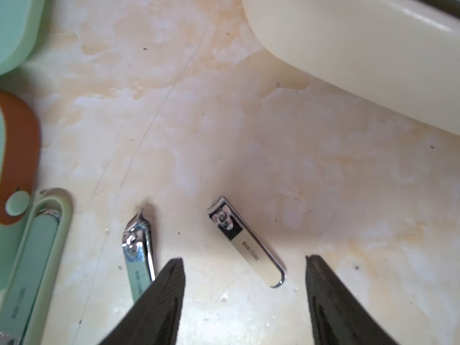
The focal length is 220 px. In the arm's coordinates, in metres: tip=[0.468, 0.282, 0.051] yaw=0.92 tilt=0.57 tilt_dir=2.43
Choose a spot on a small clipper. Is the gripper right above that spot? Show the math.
Small clipper: at (225, 217)
Spot straight below the gripper: (238, 250)
Error right in the image ≈ -0.007 m
Error up in the image ≈ 0.020 m
Image right, in the arm's axes = (cos(yaw), sin(yaw)) = (cos(0.92), sin(0.92)) = (0.606, 0.796)
Image up, in the arm's axes = (-sin(yaw), cos(yaw)) = (-0.796, 0.606)
Move = error right × image right + error up × image up = -0.007 × (0.606, 0.796) + 0.020 × (-0.796, 0.606) = (-0.020, 0.007) m
Target = tip + move = (0.468, 0.282) + (-0.020, 0.007) = (0.448, 0.289) m
Length of the move = √((-0.020)² + 0.007²) = 0.021 m
Lined up (within 0.02 m)? 0.021 ≥ 0.02, so no
